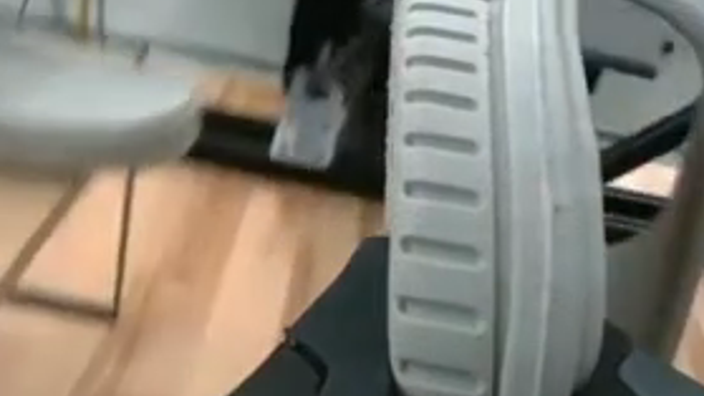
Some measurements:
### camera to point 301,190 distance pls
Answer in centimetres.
85 centimetres

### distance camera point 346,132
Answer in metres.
0.87 metres

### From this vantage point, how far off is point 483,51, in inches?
3 inches

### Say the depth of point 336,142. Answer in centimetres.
87 centimetres

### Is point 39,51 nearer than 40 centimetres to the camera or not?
No

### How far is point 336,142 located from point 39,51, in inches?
16 inches

